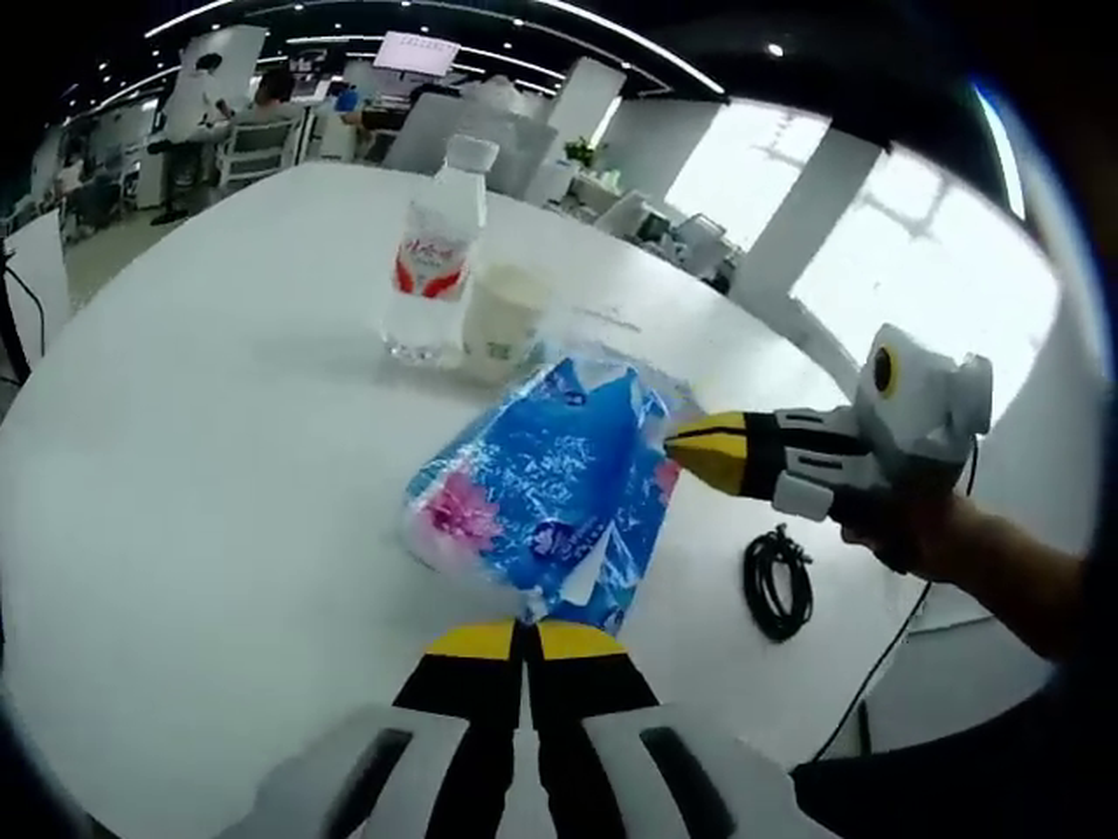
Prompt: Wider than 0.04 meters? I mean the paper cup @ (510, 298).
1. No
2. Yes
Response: 2. Yes

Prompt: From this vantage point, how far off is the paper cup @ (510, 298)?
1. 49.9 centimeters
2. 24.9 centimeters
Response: 2. 24.9 centimeters

